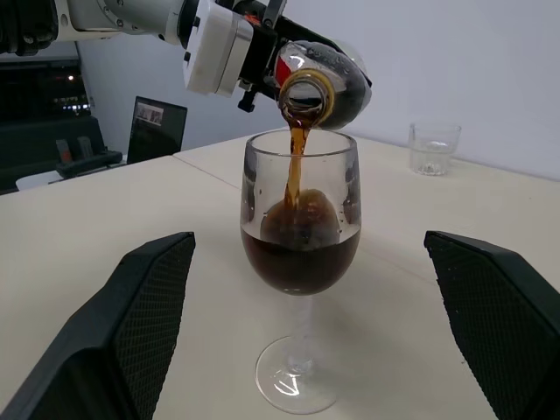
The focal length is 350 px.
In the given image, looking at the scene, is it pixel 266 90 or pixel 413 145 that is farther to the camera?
pixel 413 145

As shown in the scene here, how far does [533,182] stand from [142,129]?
99.5 cm

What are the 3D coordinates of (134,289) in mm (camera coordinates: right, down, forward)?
(-26, 15, 65)

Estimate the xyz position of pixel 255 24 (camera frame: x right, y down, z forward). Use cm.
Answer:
(-1.2, -12.4, 22.7)

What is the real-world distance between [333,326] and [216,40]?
0.23 metres

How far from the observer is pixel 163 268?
0.08 metres

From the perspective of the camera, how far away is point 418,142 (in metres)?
0.60

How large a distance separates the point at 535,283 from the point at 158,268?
0.250ft

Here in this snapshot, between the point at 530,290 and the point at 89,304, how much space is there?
0.08 metres

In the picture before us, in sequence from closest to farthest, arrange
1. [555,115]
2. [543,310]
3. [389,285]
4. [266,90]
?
[543,310], [266,90], [389,285], [555,115]

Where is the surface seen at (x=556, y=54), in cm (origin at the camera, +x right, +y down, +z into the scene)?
(43.9, -24.2, 52.8)

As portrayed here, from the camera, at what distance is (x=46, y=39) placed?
25.6 cm

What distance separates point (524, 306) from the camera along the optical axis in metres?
0.06

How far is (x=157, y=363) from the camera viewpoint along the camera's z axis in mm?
72

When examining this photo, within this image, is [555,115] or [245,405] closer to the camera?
[245,405]

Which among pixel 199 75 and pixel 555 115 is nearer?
pixel 199 75

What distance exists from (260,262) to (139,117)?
1016mm

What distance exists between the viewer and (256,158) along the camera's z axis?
184 mm

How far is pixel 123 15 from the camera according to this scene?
259 mm

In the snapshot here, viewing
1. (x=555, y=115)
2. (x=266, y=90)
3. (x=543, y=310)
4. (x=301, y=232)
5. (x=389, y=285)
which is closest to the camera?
(x=543, y=310)

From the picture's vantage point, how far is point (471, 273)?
80mm

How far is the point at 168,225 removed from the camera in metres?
0.46

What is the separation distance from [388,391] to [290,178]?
17.2cm
